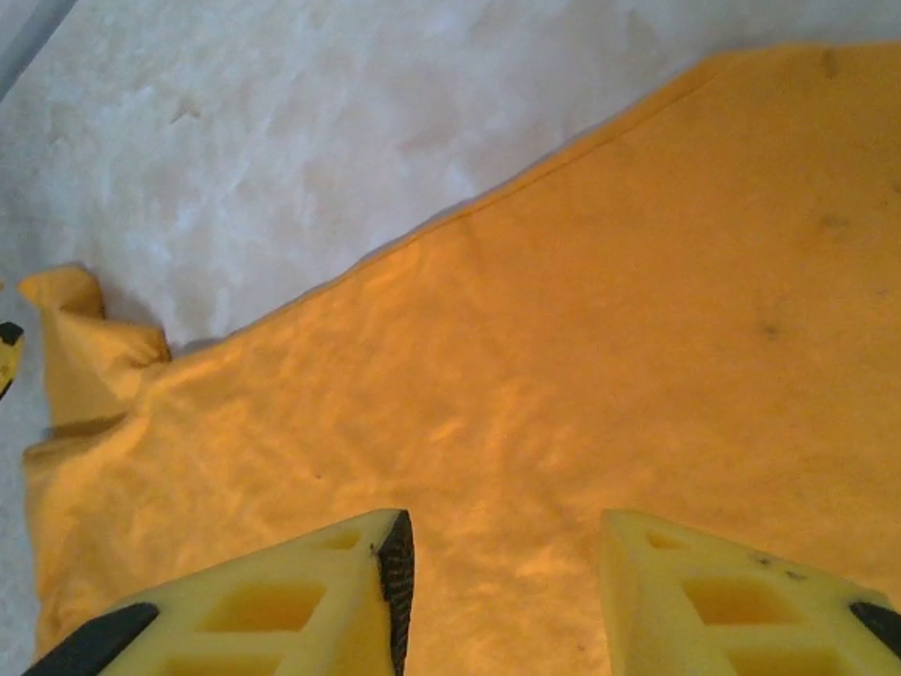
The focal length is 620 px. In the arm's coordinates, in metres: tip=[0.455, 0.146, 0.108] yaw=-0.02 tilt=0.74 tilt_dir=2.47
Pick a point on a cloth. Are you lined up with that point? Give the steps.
Cloth: pixel (717, 323)
Going straight down, the gripper lands at: (702, 427)
Gap right in the image ≈ 0.003 m
Gap up in the image ≈ 0.029 m
Image right, in the arm's axes = (cos(yaw), sin(yaw)) = (cos(-0.02), sin(-0.02)) = (1.000, -0.020)
Image up, in the arm's axes = (-sin(yaw), cos(yaw)) = (0.020, 1.000)
Move = gap right * image right + gap up * image up = 0.003 * (1.000, -0.020) + 0.029 * (0.020, 1.000) = (0.004, 0.029) m
Target = tip + move = (0.455, 0.146) + (0.004, 0.029) = (0.459, 0.175) m
Distance to move = sqrt(0.004^2 + 0.029^2) = 0.029 m
Lined up (within 0.02 m)? 0.029 >= 0.02, so no
